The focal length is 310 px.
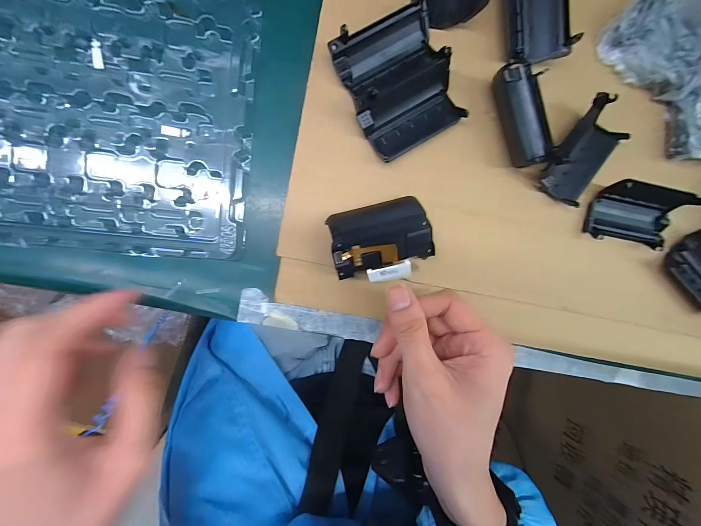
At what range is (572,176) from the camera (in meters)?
0.243

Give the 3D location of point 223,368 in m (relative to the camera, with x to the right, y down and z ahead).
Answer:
(-0.138, 0.115, 0.332)

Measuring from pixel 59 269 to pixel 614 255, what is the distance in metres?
0.438

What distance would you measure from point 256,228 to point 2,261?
0.170 metres

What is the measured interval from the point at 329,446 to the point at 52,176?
323mm

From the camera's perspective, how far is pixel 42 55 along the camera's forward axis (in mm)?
201

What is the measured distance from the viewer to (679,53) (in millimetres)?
229

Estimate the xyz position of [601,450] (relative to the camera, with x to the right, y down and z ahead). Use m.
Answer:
(0.289, 0.215, 0.351)

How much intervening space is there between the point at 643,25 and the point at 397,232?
0.239 metres

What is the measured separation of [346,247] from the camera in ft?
0.676

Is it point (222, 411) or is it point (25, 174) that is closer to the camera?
point (25, 174)

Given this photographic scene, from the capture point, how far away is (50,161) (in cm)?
20.7

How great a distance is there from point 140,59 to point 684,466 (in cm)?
55.8

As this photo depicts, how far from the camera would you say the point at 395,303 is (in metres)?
0.197

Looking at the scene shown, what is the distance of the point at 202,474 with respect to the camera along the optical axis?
29.2cm

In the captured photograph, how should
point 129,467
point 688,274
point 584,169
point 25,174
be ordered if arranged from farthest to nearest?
point 688,274 > point 584,169 > point 25,174 > point 129,467

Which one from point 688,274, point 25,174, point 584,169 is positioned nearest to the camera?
point 25,174

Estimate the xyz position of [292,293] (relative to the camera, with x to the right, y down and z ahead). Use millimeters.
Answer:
(-44, 23, 232)

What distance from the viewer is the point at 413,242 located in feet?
0.702

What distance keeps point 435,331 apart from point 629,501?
316 millimetres

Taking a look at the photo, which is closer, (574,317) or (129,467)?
(129,467)

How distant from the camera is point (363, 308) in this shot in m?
0.237

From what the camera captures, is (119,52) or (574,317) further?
(574,317)
